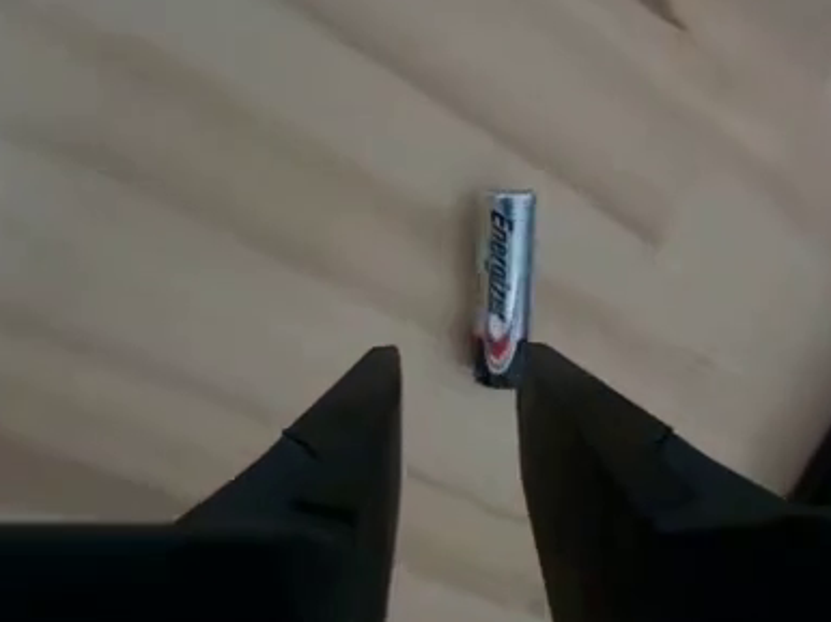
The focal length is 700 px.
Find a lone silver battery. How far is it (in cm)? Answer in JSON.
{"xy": [500, 283], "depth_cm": 18.0}
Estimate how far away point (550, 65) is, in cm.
17.5
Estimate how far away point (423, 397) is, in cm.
18.4
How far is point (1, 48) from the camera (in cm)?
14.4
